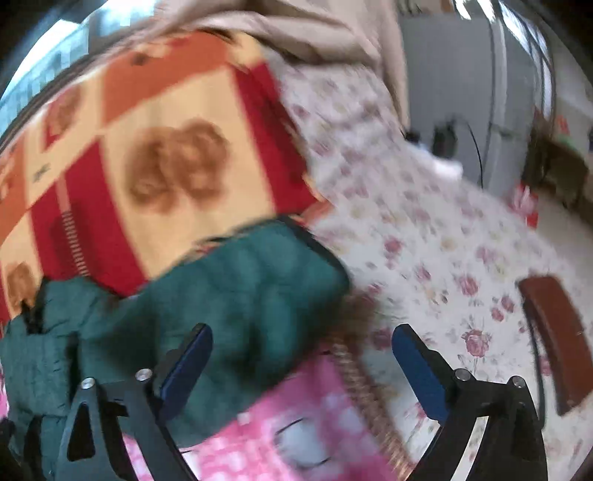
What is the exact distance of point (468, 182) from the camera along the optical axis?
0.335m

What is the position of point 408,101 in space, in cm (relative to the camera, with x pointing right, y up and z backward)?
(37.1, 54.6, -56.6)

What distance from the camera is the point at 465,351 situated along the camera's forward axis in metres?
0.151

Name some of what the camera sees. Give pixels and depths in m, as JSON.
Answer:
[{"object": "floral sheet", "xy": [426, 241], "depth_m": 0.248}]

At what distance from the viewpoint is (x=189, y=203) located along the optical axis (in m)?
0.300

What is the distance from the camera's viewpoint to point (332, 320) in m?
0.204

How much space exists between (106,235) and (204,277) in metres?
0.250

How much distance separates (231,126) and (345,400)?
36.3 centimetres

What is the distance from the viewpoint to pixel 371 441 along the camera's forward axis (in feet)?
0.388

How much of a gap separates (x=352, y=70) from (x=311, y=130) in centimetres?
22.1

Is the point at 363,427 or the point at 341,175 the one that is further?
the point at 341,175

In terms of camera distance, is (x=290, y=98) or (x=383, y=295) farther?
(x=290, y=98)

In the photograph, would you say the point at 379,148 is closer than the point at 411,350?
No

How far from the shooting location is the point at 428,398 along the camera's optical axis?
6.5cm

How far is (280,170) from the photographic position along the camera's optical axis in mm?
306

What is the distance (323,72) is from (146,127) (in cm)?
34.1

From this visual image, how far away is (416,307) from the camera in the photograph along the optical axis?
0.193 metres

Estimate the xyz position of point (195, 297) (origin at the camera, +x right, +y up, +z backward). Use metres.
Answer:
(-0.087, -0.030, -0.178)
